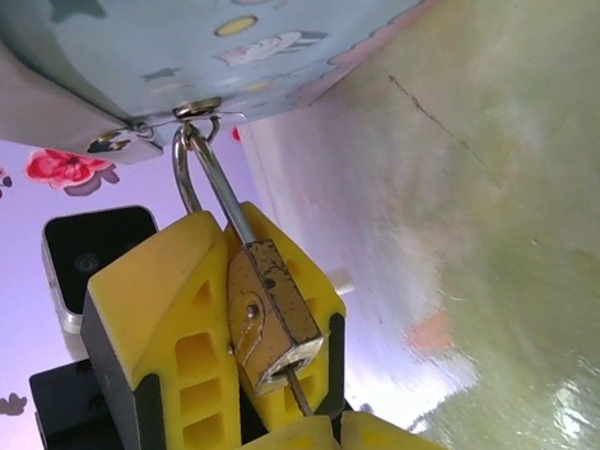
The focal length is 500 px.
[request] What's the distance to the surface at column 455, row 268 from the camera position (millimeters)? No need to be exact.
[reply] roughly 111 mm
[request] i need the depth for the surface at column 497, row 74
In millimeters, please. No need to be exact.
[reply] roughly 74 mm
[request] Which of the surface at column 147, row 180 or the surface at column 538, row 27 is the shorter distance from the camera?
[reply] the surface at column 538, row 27
[request] Where along the depth axis is the surface at column 329, row 395, counting from the camera (millimeters)? No need to be exact.
[reply] roughly 141 mm
[request] How much distance separates the camera from the surface at column 492, row 175 (millimeters)? No need to be exact.
[reply] roughly 84 mm
[request] depth from camera for the surface at column 525, row 380
In millimeters, please. No need to be exact.
[reply] roughly 94 mm
[request] Please estimate how far the surface at column 538, row 27 lies from the surface at column 329, row 395. In millimeters, please. No need to be exact.
[reply] roughly 110 mm
